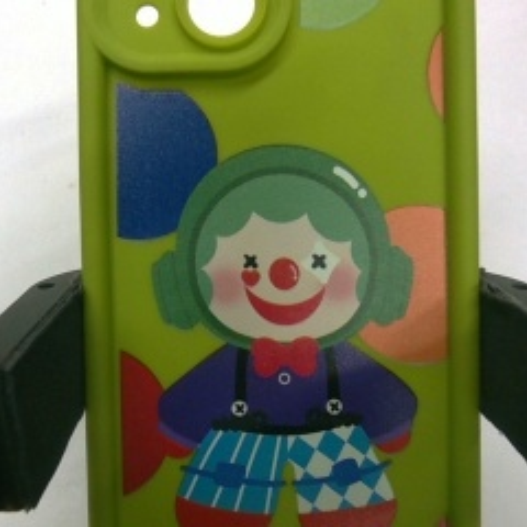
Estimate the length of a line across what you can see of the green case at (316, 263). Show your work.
Physical size ≈ 6.8 cm
Opposite edges: (84, 263), (477, 263)
Size in pixels = 477 - 84 = 393 px
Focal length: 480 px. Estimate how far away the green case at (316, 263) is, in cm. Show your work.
Depth = focal length · physical size / size in pixels = 480 · 6.8 / 393 = 8.3 cm
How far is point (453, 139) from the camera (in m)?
0.081
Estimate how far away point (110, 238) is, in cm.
8.3
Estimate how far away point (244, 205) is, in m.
0.081
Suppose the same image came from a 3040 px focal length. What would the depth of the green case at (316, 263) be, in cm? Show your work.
Depth = focal length · physical size / size in pixels = 3040 · 6.8 / 393 = 52.6 cm
